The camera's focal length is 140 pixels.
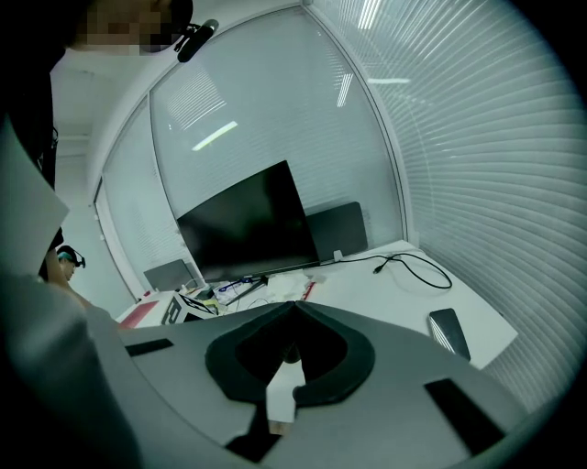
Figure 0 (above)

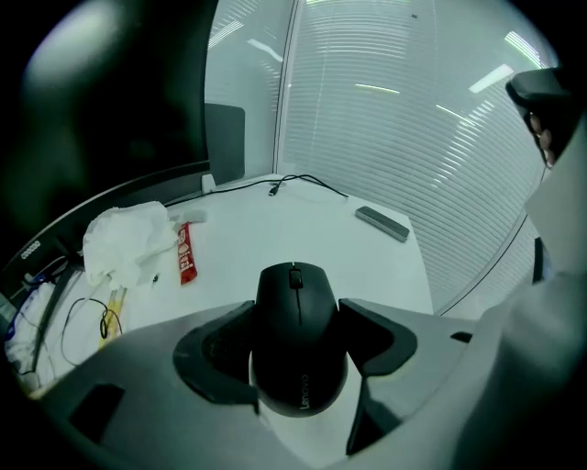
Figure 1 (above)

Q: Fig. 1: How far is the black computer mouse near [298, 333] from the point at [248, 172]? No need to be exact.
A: approx. 594 millimeters
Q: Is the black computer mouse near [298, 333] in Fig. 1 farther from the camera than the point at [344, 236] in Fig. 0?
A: nope
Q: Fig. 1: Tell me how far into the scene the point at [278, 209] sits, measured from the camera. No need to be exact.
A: approx. 344 millimeters
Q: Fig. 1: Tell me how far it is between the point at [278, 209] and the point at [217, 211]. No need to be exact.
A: approx. 147 millimeters
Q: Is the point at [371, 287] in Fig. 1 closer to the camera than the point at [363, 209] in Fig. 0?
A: yep
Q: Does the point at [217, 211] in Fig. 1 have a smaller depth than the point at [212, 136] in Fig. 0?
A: yep
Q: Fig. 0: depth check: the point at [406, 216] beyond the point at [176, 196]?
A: nope
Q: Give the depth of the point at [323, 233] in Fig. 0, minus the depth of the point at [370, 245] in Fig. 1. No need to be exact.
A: 351 millimeters
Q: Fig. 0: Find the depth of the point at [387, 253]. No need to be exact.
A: approx. 557 millimeters
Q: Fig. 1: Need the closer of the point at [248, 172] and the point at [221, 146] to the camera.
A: the point at [221, 146]
